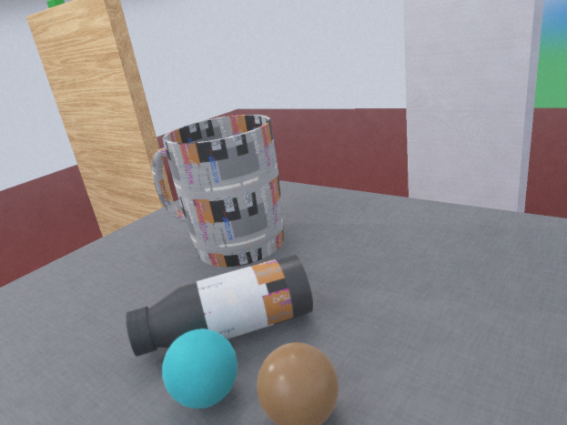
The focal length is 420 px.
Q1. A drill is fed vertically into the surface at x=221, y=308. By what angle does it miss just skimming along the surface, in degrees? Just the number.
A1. 32

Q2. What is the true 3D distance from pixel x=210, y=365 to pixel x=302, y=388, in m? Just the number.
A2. 0.054

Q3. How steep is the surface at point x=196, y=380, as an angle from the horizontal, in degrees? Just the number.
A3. 65

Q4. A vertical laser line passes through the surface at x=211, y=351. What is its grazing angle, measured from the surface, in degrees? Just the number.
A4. 52

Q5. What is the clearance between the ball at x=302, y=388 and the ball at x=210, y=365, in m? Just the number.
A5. 0.017

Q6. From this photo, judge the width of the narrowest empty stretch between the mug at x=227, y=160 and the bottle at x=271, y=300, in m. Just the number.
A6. 0.061

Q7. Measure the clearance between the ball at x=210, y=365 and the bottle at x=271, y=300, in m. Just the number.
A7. 0.008

